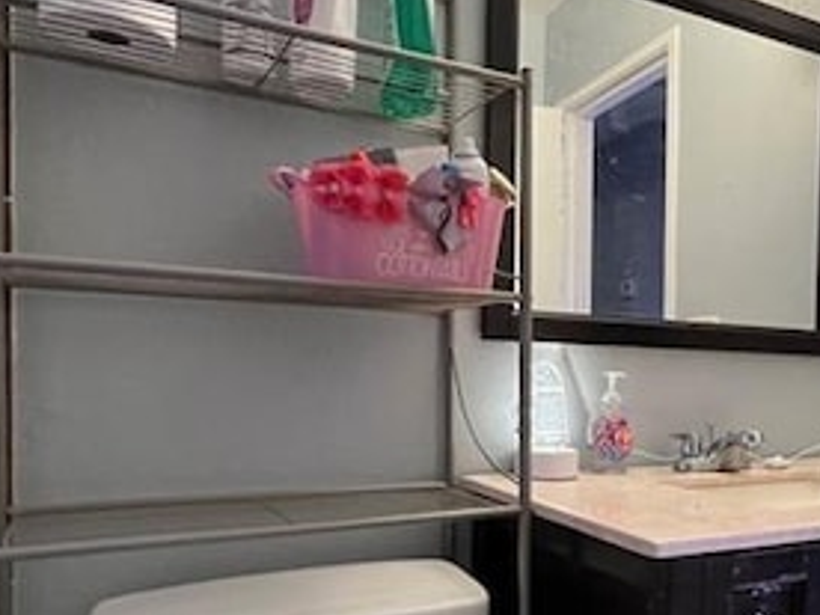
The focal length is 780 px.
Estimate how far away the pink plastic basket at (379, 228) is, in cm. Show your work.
Opposite edges: (274, 178), (512, 193)
Physical span ~ 26.8 cm
Span in the image = sqrt((512 - 274)**2 + (193 - 178)**2) = 238 px
Depth = focal length * physical span / span in the image = 780 * 26.8 / 238 = 87.8 cm
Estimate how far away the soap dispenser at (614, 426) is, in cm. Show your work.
Opposite edges: (611, 370), (611, 470)
Physical span ~ 16.4 cm
Span in the image = 470 - 370 = 100 px
Depth = focal length * physical span / span in the image = 780 * 16.4 / 100 = 127.9 cm
